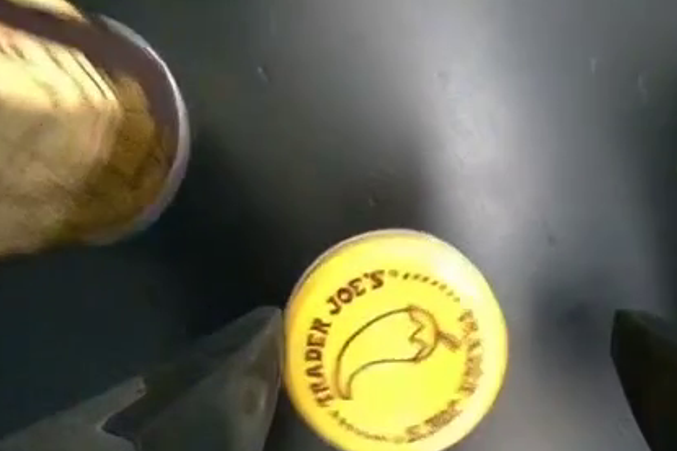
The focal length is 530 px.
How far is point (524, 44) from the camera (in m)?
0.125
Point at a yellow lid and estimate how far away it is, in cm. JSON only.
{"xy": [397, 329], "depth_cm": 10.8}
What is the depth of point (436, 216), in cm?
12.6
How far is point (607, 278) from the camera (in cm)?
12.9
